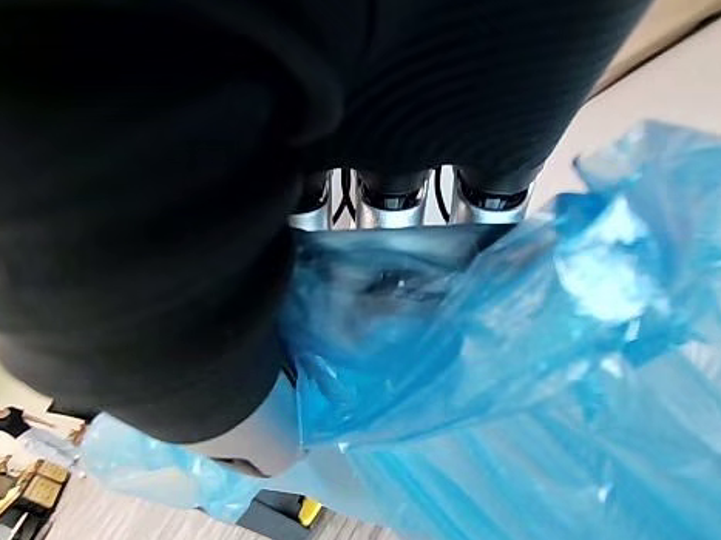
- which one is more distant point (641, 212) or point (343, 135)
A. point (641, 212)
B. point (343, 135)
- A
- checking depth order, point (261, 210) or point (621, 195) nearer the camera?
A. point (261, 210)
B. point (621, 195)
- A
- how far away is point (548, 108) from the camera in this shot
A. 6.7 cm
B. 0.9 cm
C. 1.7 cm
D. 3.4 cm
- A
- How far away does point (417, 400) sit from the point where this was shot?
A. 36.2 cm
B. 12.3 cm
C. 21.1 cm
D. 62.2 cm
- B
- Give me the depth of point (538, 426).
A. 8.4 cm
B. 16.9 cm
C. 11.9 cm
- C
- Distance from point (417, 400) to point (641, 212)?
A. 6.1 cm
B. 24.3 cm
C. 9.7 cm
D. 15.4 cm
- C
